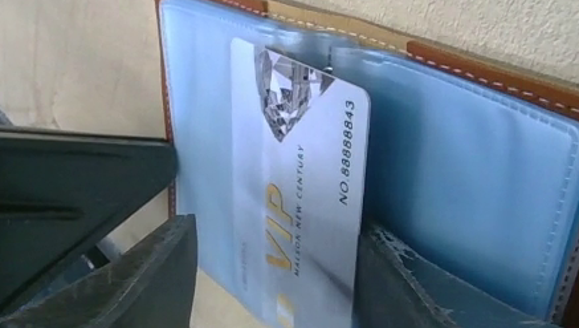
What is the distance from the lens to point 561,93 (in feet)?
0.344

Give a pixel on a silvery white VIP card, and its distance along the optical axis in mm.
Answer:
(296, 178), 146 mm

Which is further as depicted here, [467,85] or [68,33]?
[68,33]

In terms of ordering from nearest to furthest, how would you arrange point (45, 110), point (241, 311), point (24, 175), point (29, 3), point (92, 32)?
point (24, 175)
point (241, 311)
point (92, 32)
point (29, 3)
point (45, 110)

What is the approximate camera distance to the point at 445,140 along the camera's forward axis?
118 mm

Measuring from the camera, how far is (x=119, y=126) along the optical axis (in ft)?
0.822

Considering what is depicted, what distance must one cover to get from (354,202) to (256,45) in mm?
47

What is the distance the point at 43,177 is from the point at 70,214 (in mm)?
15

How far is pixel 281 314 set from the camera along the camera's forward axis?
0.558ft

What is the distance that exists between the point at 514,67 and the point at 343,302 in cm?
6.9

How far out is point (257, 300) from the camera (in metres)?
0.180

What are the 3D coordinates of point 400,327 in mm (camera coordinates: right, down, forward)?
(17, 25, 91)

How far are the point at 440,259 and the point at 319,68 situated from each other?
0.051 meters

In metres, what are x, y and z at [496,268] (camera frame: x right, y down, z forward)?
(0.041, 0.021, 0.117)

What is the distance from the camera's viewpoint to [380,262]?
0.109 metres

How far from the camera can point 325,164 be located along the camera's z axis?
136 millimetres

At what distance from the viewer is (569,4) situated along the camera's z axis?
10.1 centimetres

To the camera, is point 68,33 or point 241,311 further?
point 68,33
